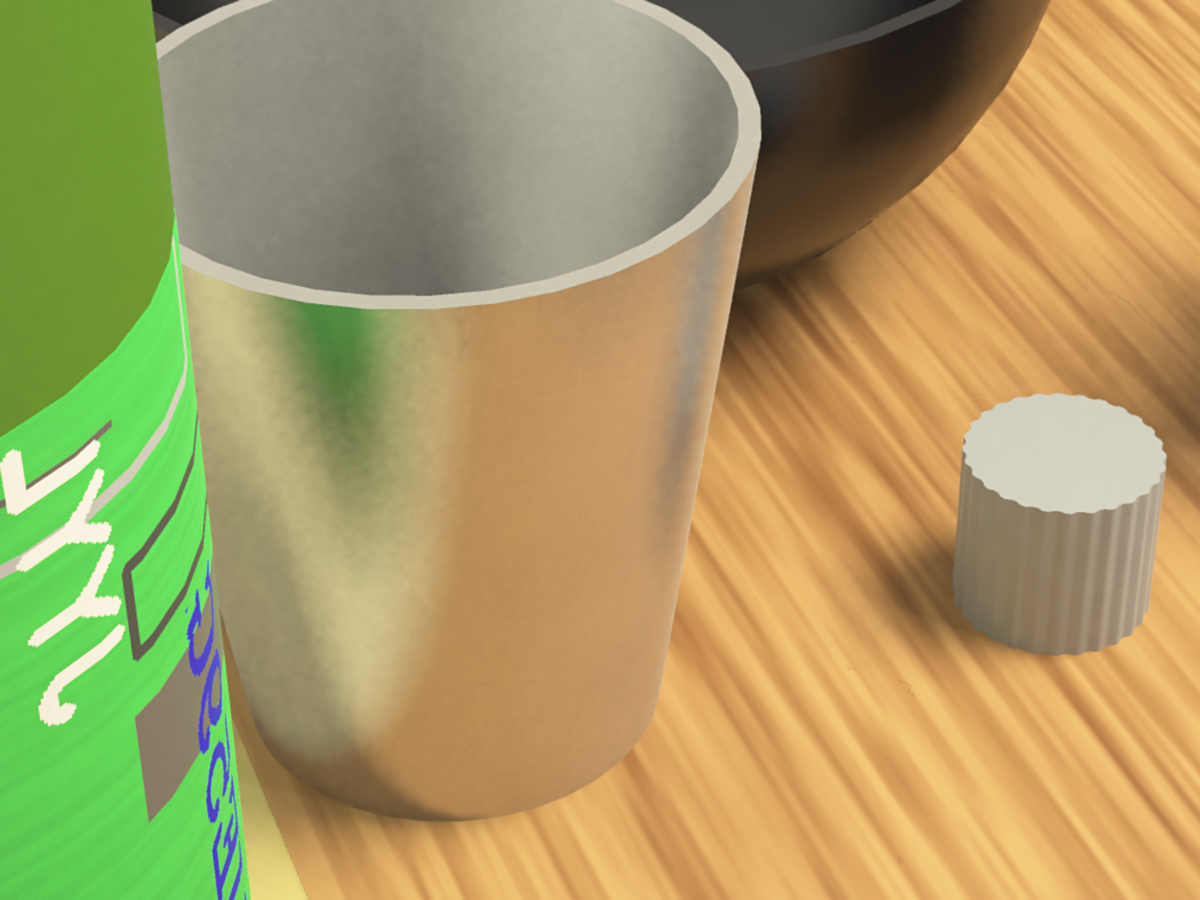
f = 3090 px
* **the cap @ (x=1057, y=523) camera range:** 46 cm.
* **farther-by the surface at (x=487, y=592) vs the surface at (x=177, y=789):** 11 cm.
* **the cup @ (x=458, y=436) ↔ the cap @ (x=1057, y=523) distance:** 11 cm.
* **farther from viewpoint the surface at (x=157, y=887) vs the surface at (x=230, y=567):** The surface at (x=230, y=567).
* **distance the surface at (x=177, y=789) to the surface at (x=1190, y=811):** 19 cm.
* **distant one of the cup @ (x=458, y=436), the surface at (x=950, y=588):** The surface at (x=950, y=588).
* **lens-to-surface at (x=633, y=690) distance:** 45 cm.
